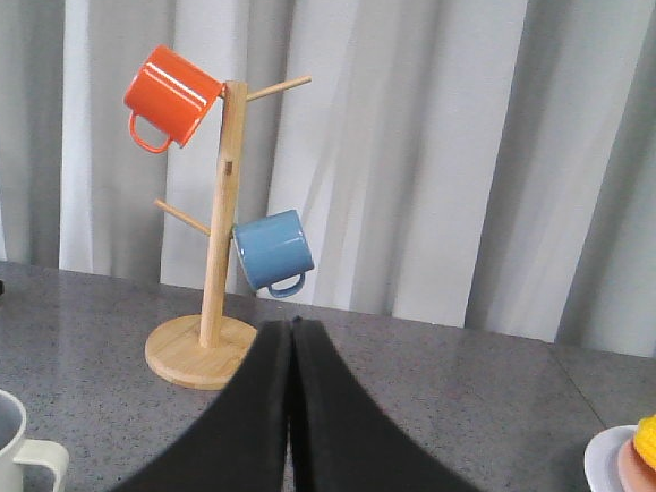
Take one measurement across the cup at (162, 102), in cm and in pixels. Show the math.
Physical size ~ 6.8 cm
Edge pixels: (132, 82), (197, 125)
Size in pixels = sqrt((197 - 132)**2 + (125 - 82)**2) = 78 px
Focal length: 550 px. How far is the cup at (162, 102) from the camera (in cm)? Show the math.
Distance = focal length * physical size / size in pixels = 550 * 6.8 / 78 = 47.9 cm
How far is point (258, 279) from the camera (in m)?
0.546
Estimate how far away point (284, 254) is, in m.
0.543
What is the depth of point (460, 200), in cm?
67.4
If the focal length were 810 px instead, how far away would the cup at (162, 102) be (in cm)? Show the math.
Distance = focal length * physical size / size in pixels = 810 * 6.8 / 78 = 70.6 cm
